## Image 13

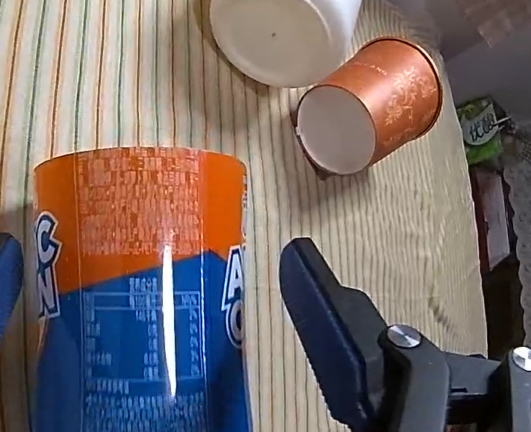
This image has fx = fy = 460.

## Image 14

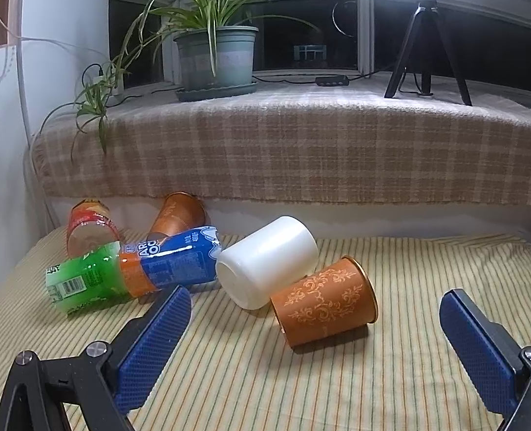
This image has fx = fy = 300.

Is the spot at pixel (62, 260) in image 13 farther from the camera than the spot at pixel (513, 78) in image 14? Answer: no
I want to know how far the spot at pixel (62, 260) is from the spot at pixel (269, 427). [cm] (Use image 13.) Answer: 15.6 cm
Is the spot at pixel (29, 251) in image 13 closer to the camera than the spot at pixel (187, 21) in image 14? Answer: yes
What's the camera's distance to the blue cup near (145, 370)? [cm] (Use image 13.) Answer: 10.1 cm
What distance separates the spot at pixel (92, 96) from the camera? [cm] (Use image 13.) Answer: 16.6 cm
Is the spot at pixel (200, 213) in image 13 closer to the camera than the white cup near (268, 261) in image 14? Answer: yes
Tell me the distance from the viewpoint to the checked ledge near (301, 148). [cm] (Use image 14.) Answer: 37.9 cm
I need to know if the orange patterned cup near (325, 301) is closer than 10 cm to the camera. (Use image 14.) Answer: no
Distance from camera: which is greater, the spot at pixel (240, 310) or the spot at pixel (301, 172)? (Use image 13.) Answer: the spot at pixel (301, 172)
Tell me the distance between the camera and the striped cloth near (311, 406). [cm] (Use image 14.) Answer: 21.9 cm
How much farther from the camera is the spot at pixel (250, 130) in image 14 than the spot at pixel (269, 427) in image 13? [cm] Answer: 16.4 cm
